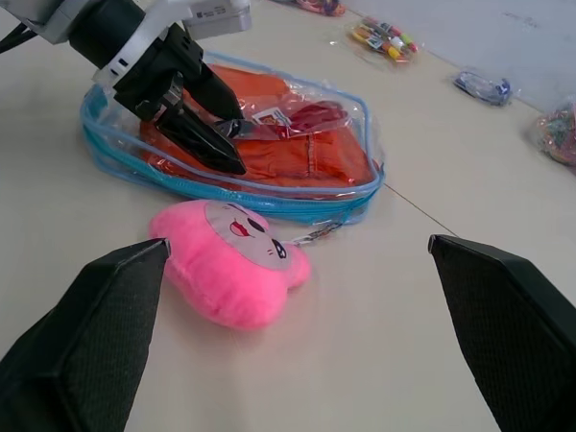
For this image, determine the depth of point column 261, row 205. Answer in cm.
27.3 cm
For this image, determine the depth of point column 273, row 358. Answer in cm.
21.3 cm
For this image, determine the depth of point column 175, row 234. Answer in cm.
20.6 cm
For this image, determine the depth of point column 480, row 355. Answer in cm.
7.8 cm
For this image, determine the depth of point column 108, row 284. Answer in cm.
6.8 cm
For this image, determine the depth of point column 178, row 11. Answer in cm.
22.6 cm
